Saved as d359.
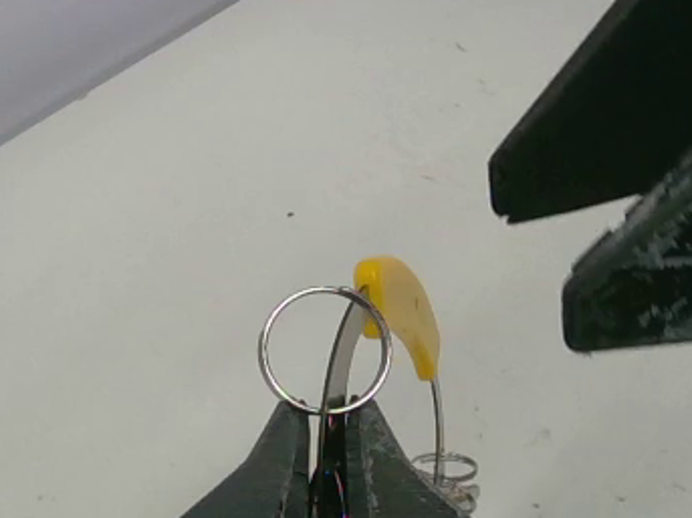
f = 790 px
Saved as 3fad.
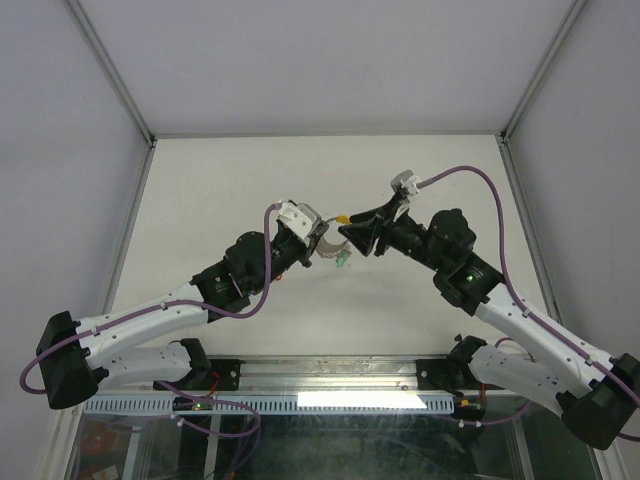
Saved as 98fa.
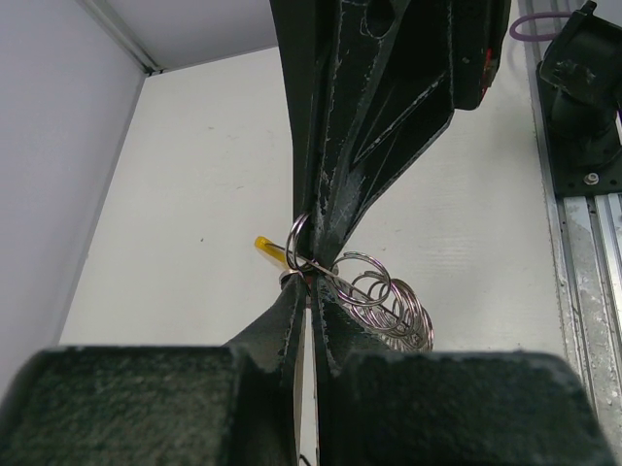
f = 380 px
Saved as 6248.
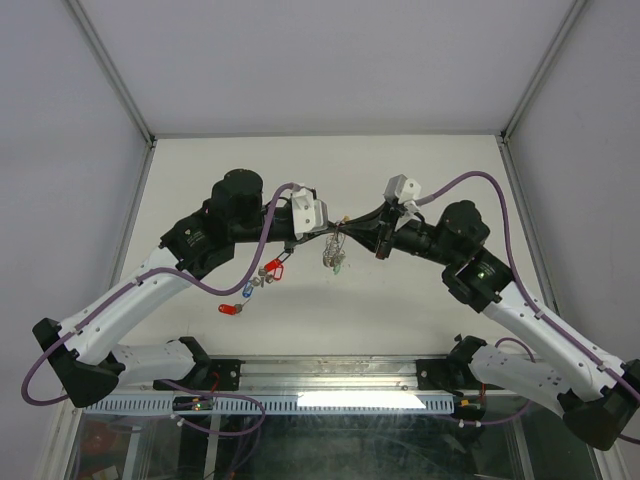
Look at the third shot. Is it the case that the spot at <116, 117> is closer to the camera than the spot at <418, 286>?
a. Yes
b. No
b
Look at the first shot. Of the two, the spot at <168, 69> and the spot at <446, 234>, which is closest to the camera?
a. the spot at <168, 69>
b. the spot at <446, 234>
b
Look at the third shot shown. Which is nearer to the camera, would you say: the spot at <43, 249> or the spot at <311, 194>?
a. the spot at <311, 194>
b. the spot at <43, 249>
a
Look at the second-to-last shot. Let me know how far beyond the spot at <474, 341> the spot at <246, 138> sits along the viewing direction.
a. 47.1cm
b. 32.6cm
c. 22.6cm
c
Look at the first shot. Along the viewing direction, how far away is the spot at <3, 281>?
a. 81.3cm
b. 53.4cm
b
